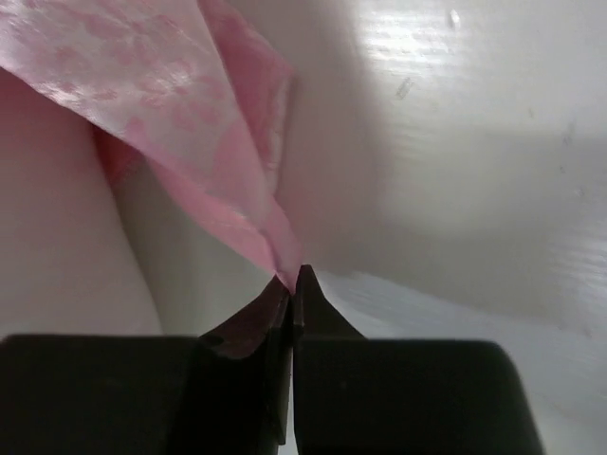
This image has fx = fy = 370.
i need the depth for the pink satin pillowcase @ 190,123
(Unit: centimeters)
About 12.2 centimeters.
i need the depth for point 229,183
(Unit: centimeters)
About 12.8 centimeters.
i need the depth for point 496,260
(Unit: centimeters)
About 12.0 centimeters.
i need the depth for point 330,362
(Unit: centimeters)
About 3.2 centimeters.
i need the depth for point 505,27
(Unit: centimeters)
About 9.4 centimeters.
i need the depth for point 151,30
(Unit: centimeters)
About 11.7 centimeters.
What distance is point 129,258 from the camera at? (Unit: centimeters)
About 21.3 centimeters.
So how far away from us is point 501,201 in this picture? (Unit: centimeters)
About 11.2 centimeters.
